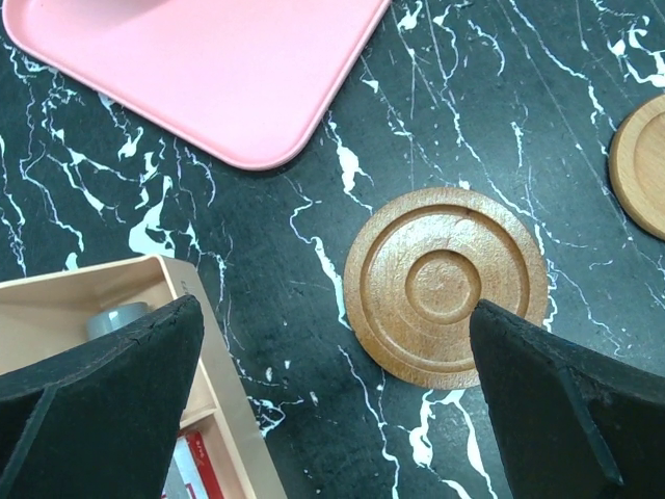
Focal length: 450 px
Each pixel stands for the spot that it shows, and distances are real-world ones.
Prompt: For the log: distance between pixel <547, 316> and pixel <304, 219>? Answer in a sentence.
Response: A straight line from pixel <547, 316> to pixel <304, 219> would be 146 millimetres long.

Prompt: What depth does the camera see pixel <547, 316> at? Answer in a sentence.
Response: Looking through the camera, pixel <547, 316> is about 243 millimetres away.

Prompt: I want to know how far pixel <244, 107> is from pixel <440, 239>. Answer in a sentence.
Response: As the crow flies, pixel <244, 107> to pixel <440, 239> is 141 millimetres.

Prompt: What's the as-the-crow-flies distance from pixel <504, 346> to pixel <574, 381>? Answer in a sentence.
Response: A straight line from pixel <504, 346> to pixel <574, 381> would be 35 millimetres long.

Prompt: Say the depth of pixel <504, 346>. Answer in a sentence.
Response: Relative to the camera, pixel <504, 346> sits at a depth of 119 millimetres.

